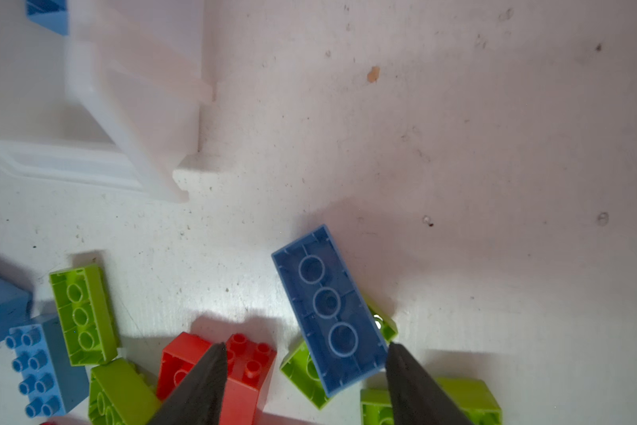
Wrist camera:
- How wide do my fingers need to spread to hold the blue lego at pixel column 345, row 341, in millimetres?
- 32 mm or so.
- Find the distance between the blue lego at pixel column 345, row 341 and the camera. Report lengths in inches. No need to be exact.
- Roughly 5 in.
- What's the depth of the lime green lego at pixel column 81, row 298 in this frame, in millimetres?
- 182 mm or so.
